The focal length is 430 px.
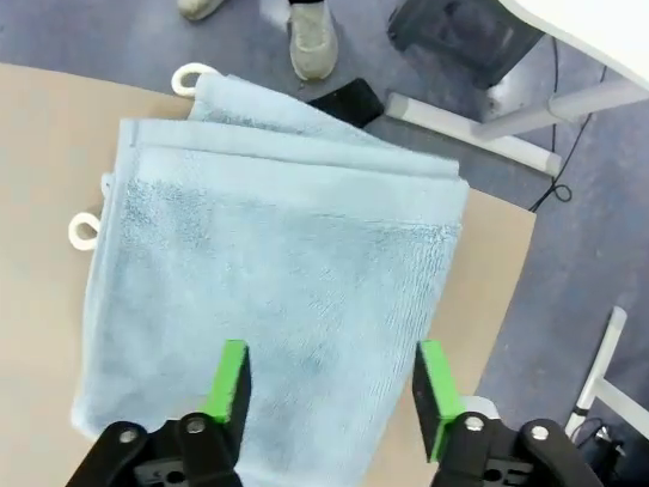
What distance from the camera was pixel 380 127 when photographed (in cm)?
110.0

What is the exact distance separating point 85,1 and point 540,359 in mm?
1780

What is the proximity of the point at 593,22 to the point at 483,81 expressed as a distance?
914mm

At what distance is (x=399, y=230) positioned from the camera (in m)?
0.20

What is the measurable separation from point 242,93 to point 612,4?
0.904 ft

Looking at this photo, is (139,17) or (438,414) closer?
(438,414)

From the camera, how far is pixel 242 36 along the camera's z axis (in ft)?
3.48

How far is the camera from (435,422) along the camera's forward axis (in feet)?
0.36

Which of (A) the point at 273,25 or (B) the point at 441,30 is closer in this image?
(B) the point at 441,30

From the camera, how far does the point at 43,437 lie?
0.26 m

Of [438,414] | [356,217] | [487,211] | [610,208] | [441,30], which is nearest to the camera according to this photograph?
[438,414]

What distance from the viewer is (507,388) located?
3.896ft

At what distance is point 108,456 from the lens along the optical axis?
0.275ft

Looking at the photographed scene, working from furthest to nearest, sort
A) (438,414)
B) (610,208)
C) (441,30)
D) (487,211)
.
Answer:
(610,208) → (441,30) → (487,211) → (438,414)

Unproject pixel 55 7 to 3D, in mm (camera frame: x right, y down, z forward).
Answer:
(-846, -752, 1033)

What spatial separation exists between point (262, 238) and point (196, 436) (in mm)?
130

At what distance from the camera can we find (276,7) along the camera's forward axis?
1.05 m

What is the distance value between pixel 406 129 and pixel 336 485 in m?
1.00

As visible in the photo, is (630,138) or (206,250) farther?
(630,138)

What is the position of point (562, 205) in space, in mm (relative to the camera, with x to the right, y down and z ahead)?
(693, -114, 1129)

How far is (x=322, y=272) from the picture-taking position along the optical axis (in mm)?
212

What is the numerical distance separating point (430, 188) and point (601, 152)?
1.24 meters

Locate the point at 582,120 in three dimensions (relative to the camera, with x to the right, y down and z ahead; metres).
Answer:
(0.774, -0.372, 1.101)
